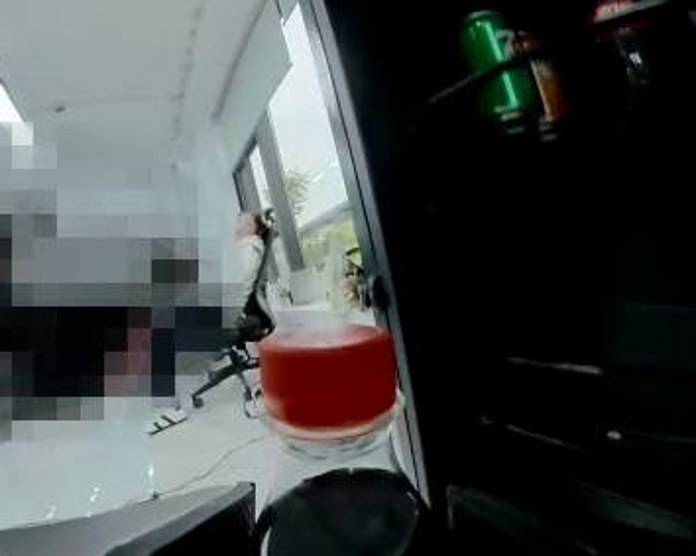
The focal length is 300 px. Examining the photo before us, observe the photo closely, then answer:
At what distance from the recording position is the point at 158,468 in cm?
92.4

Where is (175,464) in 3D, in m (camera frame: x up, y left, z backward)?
(-0.728, 0.711, -0.945)

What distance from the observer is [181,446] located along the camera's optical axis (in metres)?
1.085

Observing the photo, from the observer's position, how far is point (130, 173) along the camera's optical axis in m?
3.330

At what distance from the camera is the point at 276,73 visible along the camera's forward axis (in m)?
1.784

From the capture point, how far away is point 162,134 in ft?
10.889

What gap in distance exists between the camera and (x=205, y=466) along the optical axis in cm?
90.2

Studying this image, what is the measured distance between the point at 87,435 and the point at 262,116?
8.386ft

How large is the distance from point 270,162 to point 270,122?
0.992ft

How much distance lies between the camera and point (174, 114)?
3.083 metres

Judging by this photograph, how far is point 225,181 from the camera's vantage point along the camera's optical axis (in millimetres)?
3031

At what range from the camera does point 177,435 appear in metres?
1.217

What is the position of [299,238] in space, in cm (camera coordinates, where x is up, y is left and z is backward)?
(31.9, 38.2, -239.1)

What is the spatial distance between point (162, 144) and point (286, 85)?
254.0 cm

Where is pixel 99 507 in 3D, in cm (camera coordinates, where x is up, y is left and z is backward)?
(-78.3, 92.4, -67.5)
